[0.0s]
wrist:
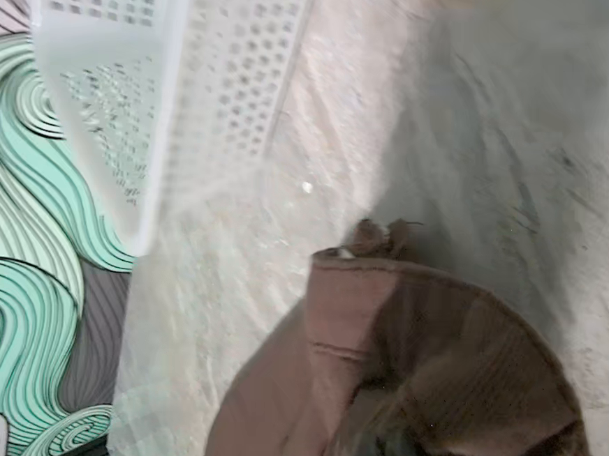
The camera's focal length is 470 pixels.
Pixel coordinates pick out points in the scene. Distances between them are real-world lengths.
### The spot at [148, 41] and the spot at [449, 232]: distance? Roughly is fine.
Looks like 355mm.

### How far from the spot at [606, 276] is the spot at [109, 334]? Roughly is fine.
Best guess: 768mm.

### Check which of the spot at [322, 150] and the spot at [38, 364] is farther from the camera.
I think the spot at [38, 364].

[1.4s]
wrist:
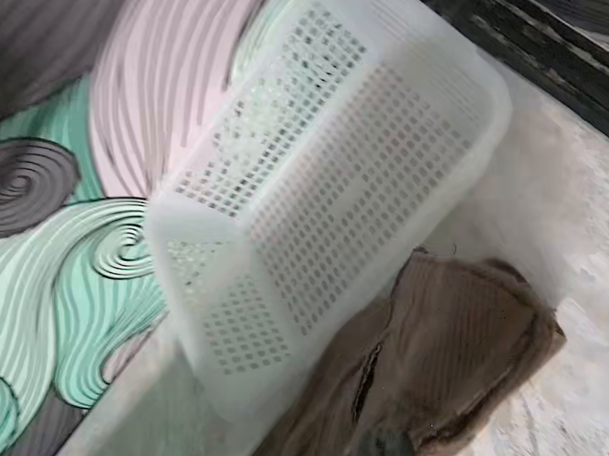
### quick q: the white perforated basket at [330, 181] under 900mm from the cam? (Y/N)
Y

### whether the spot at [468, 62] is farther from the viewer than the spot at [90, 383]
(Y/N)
N

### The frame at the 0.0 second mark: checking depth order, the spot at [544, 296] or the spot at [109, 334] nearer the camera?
It looks like the spot at [544, 296] is nearer.

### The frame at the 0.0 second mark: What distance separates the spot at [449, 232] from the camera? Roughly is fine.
Roughly 249mm from the viewpoint.

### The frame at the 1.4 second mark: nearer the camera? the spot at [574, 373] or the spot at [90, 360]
The spot at [574, 373] is nearer.

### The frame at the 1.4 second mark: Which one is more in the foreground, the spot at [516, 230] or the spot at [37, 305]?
Pretty sure it's the spot at [516, 230].

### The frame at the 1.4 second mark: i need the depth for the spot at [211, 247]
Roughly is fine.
Somewhere near 563mm.

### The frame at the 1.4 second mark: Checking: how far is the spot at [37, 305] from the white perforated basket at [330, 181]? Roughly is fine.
359mm or so.

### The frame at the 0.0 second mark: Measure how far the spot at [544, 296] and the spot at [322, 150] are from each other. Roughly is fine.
~169mm

